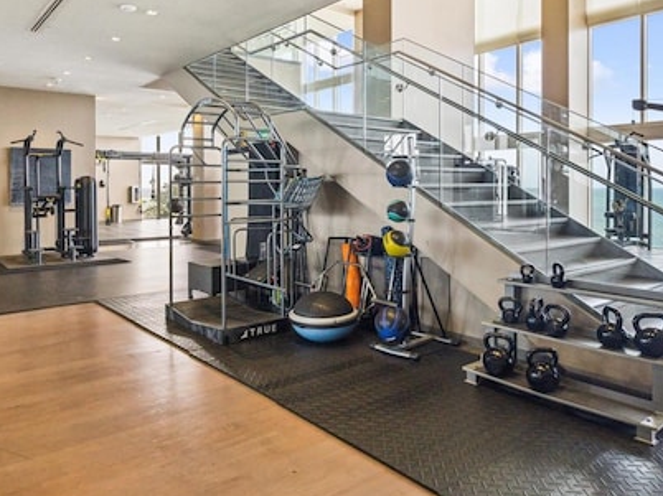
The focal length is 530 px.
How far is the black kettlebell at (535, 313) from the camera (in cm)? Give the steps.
Edge pixels: (534, 298), (534, 332)
Actual span ~ 24.5 cm
Apparent span = 332 - 298 = 34 px
Distance from the camera = focal length * actual span / apparent span = 530 * 24.5 / 34 = 381.9 cm
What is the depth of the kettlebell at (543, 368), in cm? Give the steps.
Edge pixels: (543, 348), (543, 393)
Actual span ~ 31.0 cm
Apparent span = 393 - 348 = 45 px
Distance from the camera = focal length * actual span / apparent span = 530 * 31.0 / 45 = 365.1 cm
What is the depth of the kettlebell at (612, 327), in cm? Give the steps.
Edge pixels: (612, 306), (612, 350)
Actual span ~ 28.9 cm
Apparent span = 350 - 306 = 44 px
Distance from the camera = focal length * actual span / apparent span = 530 * 28.9 / 44 = 348.1 cm
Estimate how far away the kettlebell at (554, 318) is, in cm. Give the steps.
Edge pixels: (556, 304), (556, 337)
Actual span ~ 24.3 cm
Apparent span = 337 - 304 = 33 px
Distance from the camera = focal length * actual span / apparent span = 530 * 24.3 / 33 = 390.3 cm
